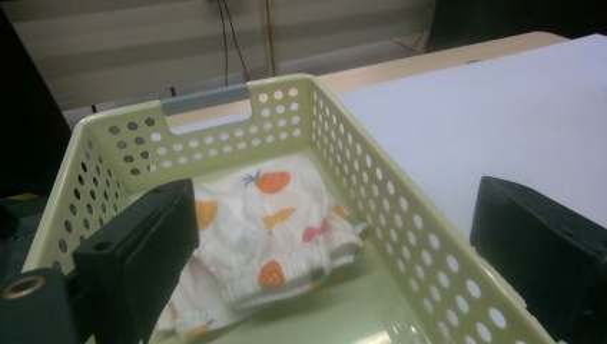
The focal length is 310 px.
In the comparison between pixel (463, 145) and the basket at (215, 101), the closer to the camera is the basket at (215, 101).
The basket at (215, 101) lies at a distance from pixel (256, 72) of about 127.6 cm.
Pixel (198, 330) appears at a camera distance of 20.0 cm.
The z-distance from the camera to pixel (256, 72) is 148.5 cm.
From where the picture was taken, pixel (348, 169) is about 26.2 cm away.
